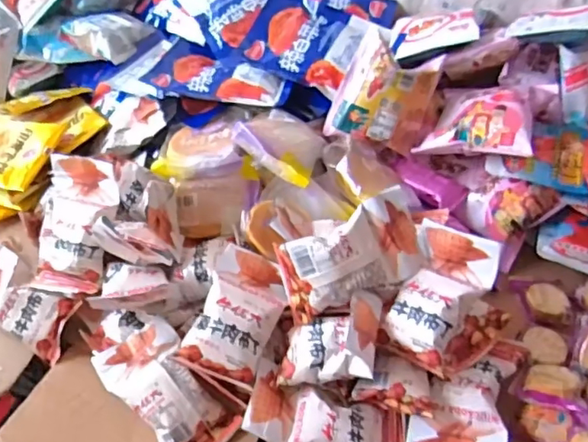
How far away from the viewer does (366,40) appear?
615 millimetres

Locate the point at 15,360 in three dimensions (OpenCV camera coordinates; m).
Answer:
(-0.286, 0.143, 0.551)

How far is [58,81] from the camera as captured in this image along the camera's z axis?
0.815 m

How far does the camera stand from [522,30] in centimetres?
61.6

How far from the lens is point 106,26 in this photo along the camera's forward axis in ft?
2.408

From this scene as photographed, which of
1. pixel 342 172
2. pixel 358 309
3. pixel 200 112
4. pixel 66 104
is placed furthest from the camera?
pixel 66 104

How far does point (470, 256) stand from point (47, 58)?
627 mm

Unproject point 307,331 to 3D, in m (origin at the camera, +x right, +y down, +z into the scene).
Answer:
(0.012, 0.099, 0.495)

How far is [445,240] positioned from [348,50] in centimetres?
28.5

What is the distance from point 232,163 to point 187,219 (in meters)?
0.076

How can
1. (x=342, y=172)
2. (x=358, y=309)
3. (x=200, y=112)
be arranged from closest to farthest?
1. (x=358, y=309)
2. (x=342, y=172)
3. (x=200, y=112)

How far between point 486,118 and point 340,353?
0.950ft

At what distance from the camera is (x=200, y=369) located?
46.7cm

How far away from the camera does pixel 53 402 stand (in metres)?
0.508

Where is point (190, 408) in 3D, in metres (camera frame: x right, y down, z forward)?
(-0.090, 0.162, 0.472)

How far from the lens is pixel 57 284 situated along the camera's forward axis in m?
0.557

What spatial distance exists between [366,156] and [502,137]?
0.134m

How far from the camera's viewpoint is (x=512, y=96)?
0.597 metres

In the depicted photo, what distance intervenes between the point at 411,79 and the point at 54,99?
1.458 feet

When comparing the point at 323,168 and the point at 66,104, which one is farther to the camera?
the point at 66,104

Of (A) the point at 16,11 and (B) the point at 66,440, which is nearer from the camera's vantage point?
(B) the point at 66,440

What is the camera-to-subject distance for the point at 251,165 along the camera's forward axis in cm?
61.3

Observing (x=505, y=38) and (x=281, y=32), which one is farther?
(x=281, y=32)
